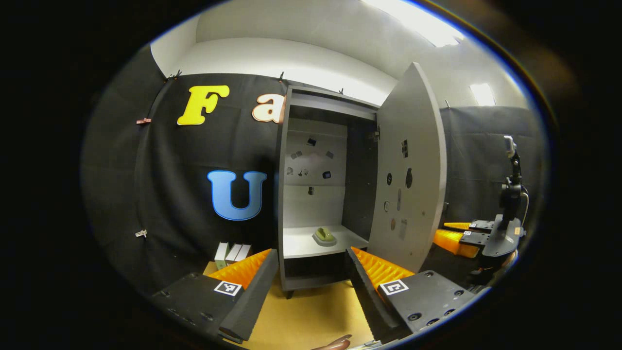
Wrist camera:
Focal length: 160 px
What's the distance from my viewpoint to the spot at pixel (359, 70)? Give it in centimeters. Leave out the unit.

109.2

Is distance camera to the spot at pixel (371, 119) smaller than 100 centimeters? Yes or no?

yes

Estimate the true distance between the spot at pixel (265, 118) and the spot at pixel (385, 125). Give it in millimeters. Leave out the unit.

633

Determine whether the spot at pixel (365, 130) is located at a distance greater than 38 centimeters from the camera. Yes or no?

yes

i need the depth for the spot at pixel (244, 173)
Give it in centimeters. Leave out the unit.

76.2

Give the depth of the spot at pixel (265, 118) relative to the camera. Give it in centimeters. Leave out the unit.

79.4

